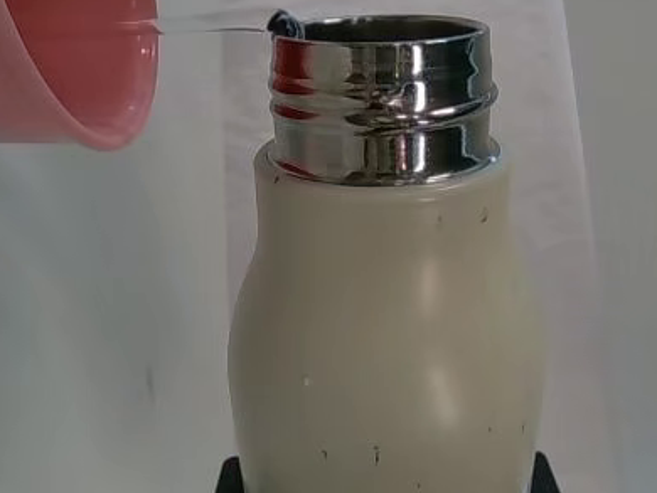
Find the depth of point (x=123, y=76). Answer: It's roughly 142 millimeters from the lens.
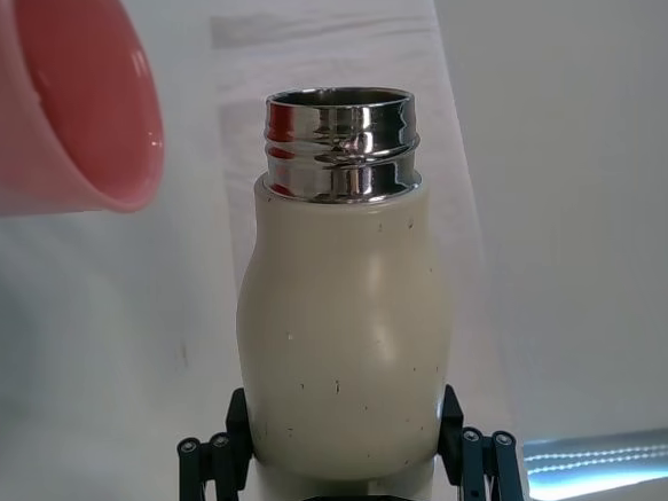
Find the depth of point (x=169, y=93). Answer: It's roughly 395 millimeters from the lens.
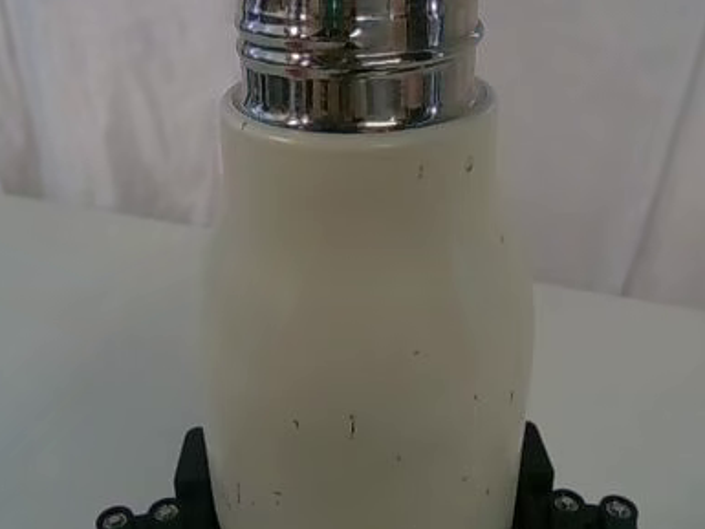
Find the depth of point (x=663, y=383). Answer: It's roughly 374 millimeters from the lens.
